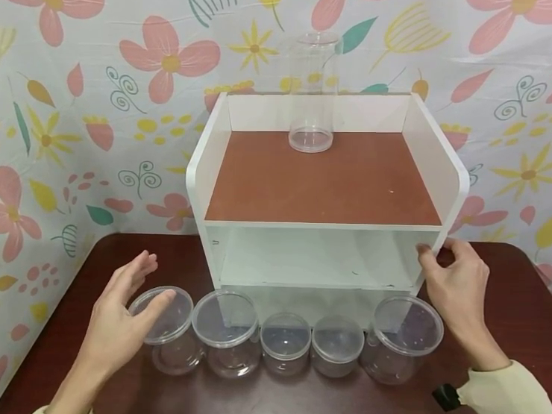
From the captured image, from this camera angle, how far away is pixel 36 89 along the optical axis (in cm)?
59.2

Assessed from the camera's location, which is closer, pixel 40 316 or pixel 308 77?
pixel 308 77

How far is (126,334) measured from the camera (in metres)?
0.388

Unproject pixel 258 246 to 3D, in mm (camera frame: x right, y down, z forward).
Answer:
(-30, 74, 609)

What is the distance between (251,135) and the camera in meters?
0.628

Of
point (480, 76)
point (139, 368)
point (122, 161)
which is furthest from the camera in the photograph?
point (122, 161)

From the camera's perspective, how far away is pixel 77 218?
0.757 m

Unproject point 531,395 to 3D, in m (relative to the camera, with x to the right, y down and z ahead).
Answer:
(0.262, 0.214, 0.361)

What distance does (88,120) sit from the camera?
64.8 centimetres

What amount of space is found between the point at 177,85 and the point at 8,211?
0.334 meters

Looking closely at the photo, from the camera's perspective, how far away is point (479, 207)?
0.734 metres

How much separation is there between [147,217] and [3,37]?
45.1 centimetres

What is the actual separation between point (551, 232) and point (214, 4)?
31.76 inches

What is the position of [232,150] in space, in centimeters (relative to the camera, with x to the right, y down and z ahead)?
(-7.2, -10.4, 59.2)

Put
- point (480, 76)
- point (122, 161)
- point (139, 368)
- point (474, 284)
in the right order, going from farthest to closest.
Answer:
point (122, 161)
point (139, 368)
point (480, 76)
point (474, 284)

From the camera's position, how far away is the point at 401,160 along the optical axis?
21.93 inches

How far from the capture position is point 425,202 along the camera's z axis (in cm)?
47.2

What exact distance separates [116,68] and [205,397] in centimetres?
60.6

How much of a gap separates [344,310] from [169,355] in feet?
1.093

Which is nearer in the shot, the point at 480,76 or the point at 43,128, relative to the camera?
the point at 480,76

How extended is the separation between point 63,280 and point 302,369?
1.693 feet

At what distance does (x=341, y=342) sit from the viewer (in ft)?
1.878

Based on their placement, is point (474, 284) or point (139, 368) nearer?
point (474, 284)
